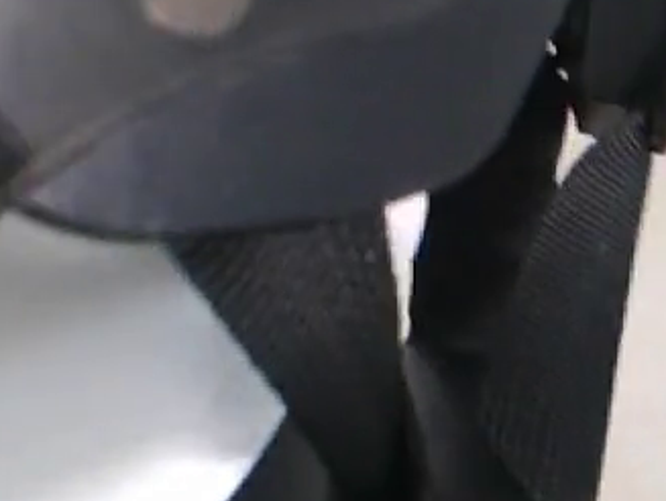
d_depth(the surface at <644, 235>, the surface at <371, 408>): 33.8 cm
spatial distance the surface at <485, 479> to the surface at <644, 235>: 36.7 cm
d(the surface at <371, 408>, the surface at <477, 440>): 1.0 cm
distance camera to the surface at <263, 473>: 9.1 cm
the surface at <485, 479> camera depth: 8.9 cm
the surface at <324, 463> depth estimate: 9.1 cm
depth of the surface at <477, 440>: 9.6 cm
